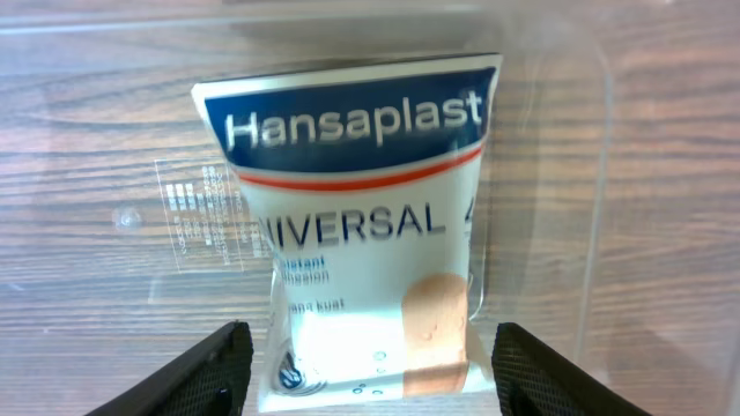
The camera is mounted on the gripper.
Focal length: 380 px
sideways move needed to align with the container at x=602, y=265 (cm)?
For the container at x=602, y=265: 9.6 cm right.
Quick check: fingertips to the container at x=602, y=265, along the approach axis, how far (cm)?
Roughly 5.7 cm.
